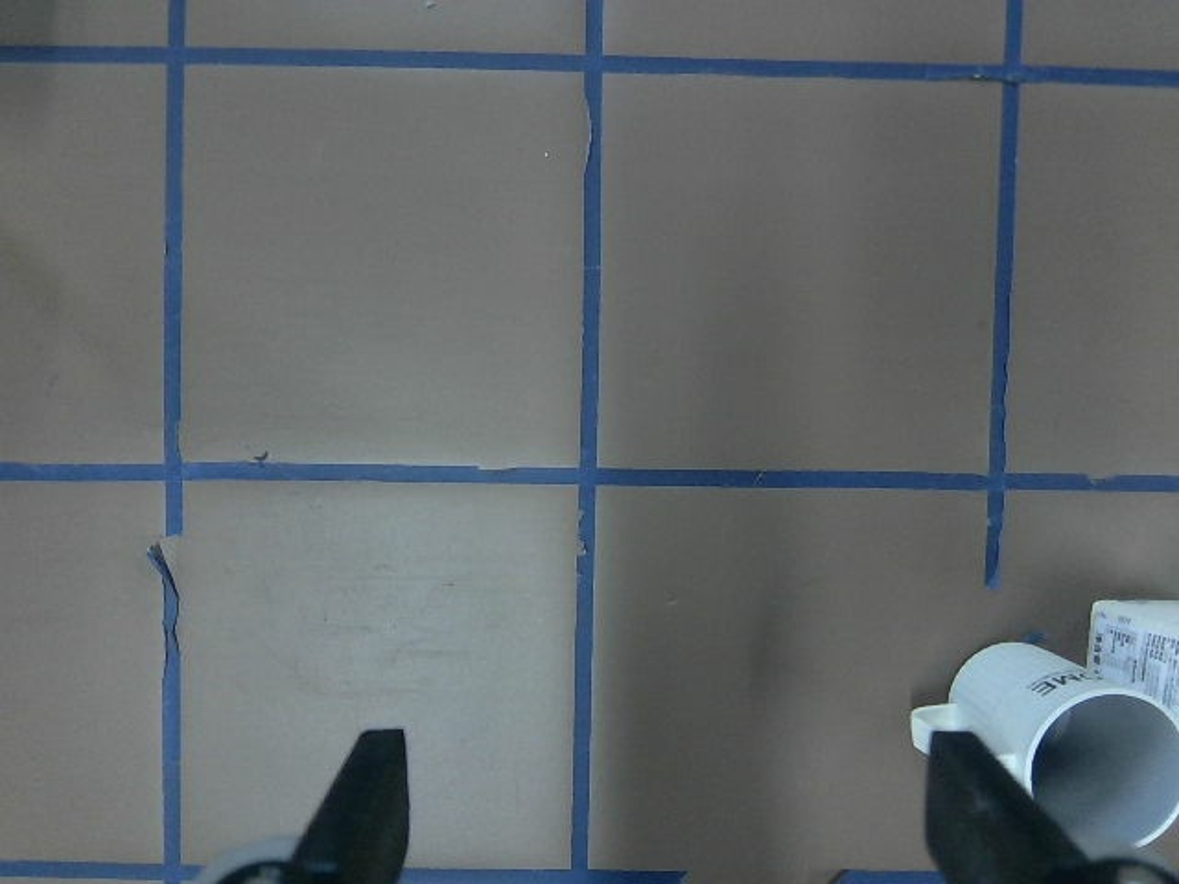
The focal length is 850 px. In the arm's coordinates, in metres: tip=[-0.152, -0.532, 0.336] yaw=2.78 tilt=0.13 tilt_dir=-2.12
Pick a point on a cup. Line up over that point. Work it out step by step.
Cup: at (1082, 741)
Going straight down, the gripper lands at: (607, 554)
Error right in the picture ≈ 0.263 m
Error up in the picture ≈ -0.109 m
Picture right, in the arm's axes = (cos(yaw), sin(yaw)) = (cos(2.78), sin(2.78)) = (-0.935, 0.354)
Picture up, in the arm's axes = (-sin(yaw), cos(yaw)) = (-0.354, -0.935)
Move = error right · picture right + error up · picture up = 0.263 · (-0.935, 0.354) + (-0.109) · (-0.354, -0.935) = (-0.207, 0.195) m
New position = tip + move = (-0.152, -0.532) + (-0.207, 0.195) = (-0.359, -0.337) m
Distance to move = √((-0.207)² + 0.195²) = 0.284 m
Lined up to begin with (within 0.02 m)? 0.284 ≥ 0.02, so no
